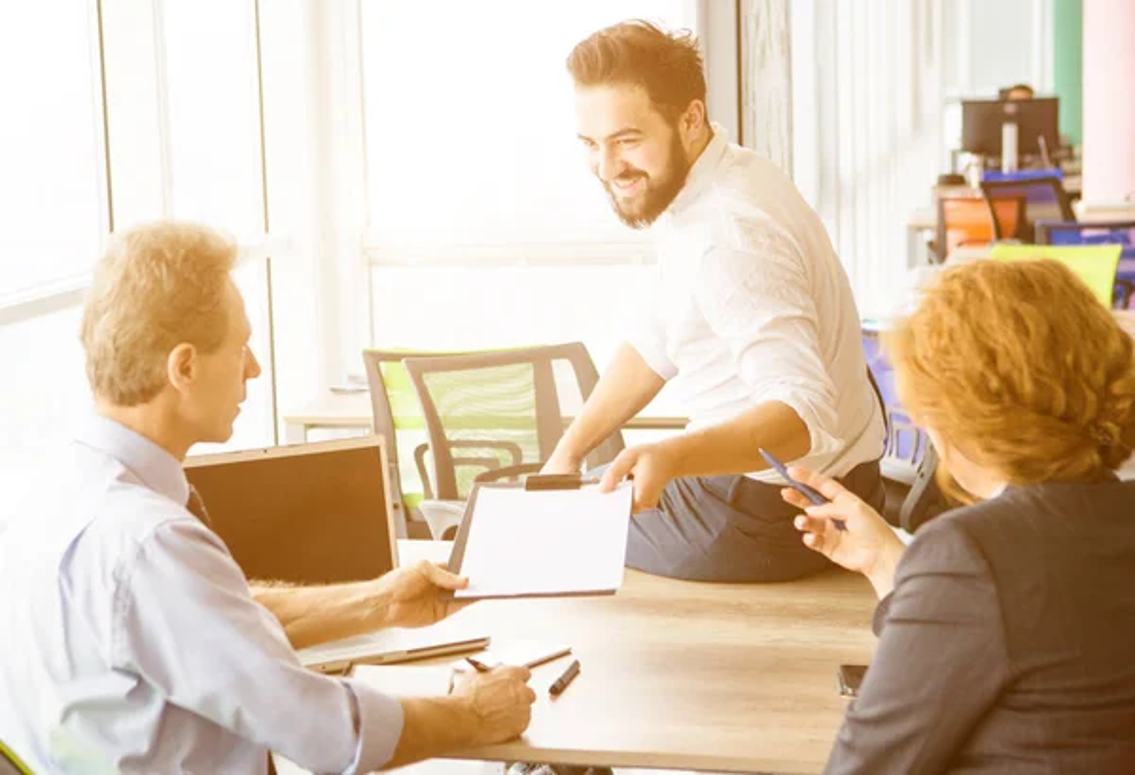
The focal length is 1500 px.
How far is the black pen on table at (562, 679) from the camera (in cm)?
224.2
